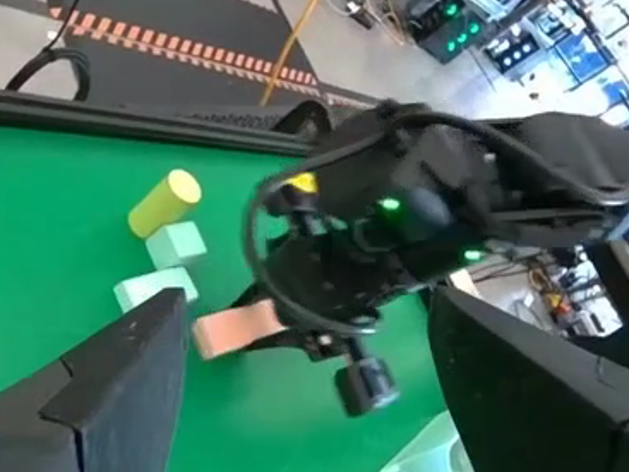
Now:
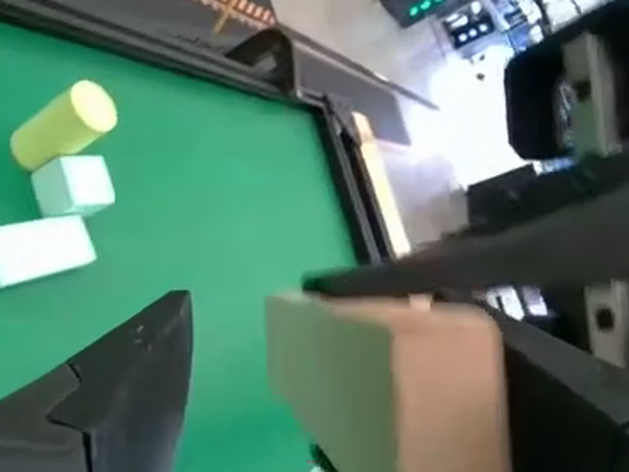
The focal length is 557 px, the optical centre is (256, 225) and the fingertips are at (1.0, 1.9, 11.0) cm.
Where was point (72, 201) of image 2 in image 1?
[177, 256]
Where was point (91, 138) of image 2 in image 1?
[185, 209]
